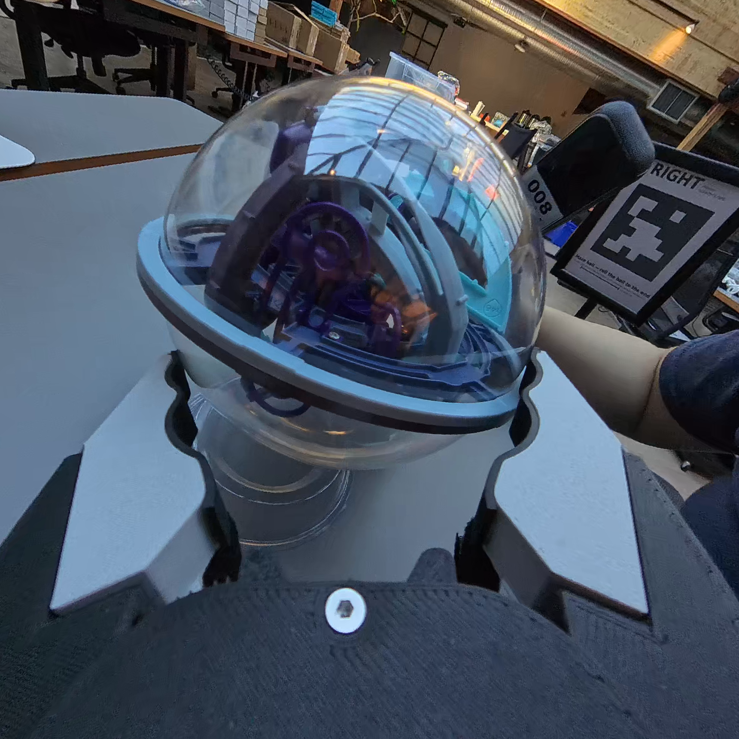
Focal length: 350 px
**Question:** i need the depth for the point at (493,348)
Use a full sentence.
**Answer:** The depth of the point at (493,348) is 10.8 cm.

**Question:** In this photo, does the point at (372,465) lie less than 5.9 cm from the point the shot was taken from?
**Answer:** No

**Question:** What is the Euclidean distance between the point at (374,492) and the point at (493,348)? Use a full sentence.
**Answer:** The distance of the point at (374,492) from the point at (493,348) is about 14.2 cm.

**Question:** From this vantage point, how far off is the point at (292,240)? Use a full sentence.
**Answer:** Along the camera's viewing axis, the point at (292,240) is 9.6 cm out.

